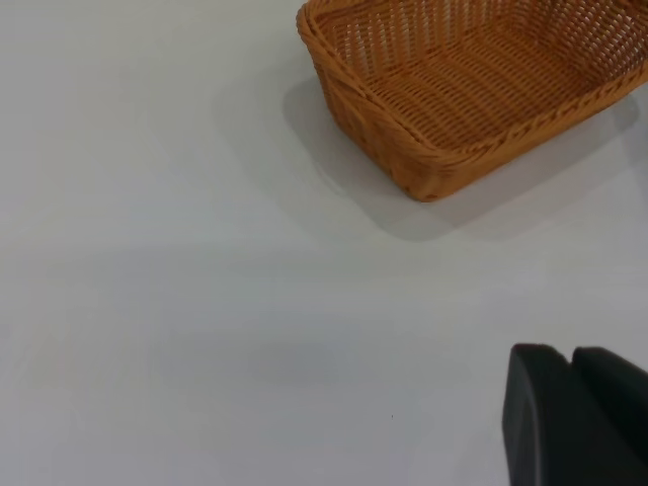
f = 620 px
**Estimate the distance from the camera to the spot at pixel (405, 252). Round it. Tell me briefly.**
Around 48 cm.

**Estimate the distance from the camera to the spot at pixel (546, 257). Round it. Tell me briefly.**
Around 48 cm.

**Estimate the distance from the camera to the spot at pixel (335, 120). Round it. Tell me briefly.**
Around 53 cm.

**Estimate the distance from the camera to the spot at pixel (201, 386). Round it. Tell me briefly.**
Around 41 cm.

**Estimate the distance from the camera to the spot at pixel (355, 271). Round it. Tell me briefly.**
Around 47 cm.

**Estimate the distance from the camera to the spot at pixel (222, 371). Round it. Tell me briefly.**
Around 42 cm.

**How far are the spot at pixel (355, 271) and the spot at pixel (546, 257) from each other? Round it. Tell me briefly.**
About 15 cm, straight-line.

